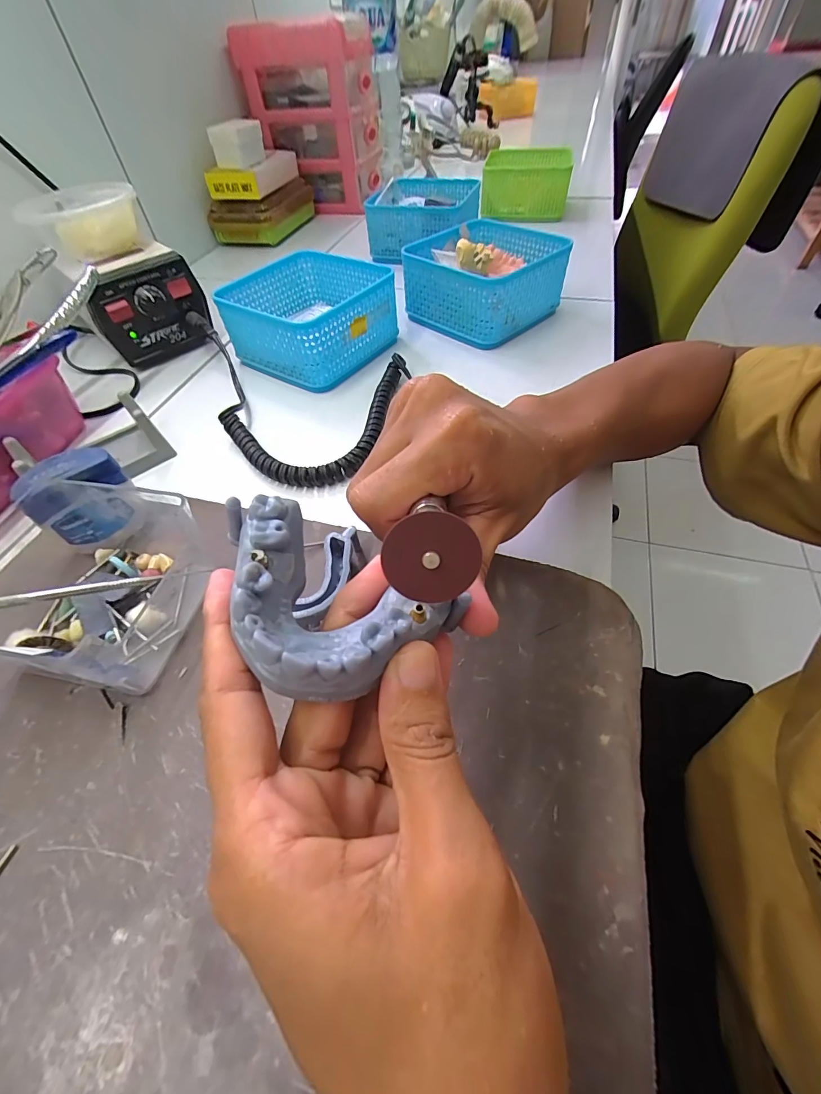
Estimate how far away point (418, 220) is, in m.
0.538
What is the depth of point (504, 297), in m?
0.404
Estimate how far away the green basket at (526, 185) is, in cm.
64.4
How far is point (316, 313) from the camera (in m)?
0.379
